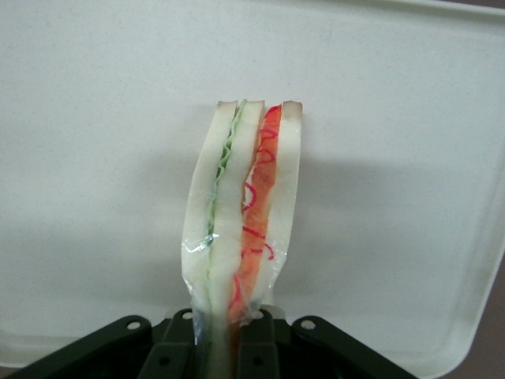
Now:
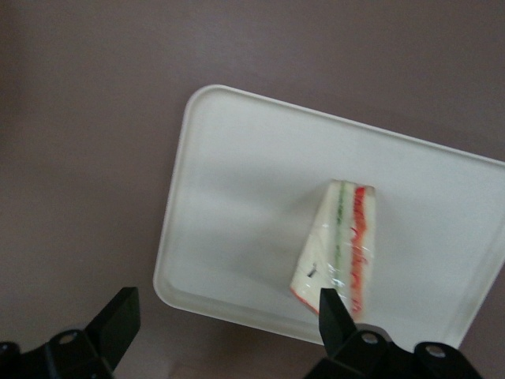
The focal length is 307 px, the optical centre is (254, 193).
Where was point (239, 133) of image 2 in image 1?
[27, 39]
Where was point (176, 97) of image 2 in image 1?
out of view
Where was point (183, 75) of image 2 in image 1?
out of view
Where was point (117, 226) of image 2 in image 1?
out of view
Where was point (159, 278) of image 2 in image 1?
out of view
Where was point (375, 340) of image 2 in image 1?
on the gripper
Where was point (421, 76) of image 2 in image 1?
out of view
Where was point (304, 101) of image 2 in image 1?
out of view
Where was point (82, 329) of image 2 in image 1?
on the gripper
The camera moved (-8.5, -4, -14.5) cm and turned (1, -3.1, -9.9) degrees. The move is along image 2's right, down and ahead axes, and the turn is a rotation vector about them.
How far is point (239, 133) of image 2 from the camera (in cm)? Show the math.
In image 1: (27, 39)
Lens distortion: small
With the camera's turn undone = (27, 39) rotated by (-1, 3.1, 9.9) degrees = (81, 17)
Shift in x = 81 - 239 = -158 px
Pixels from centre = 81 - 254 = -173 px
Depth = (focal length * move right - pixels from centre * move ahead) / shift = (307 * (-8.5) - (-173) * (-14.5)) / (-158) = (-2609.5 - 2508.5) / (-158) = -5118 / (-158) = 32.4 cm
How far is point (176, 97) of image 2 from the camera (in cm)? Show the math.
In image 1: out of view, so can't triangulate
Estimated depth ~ 31.9 cm
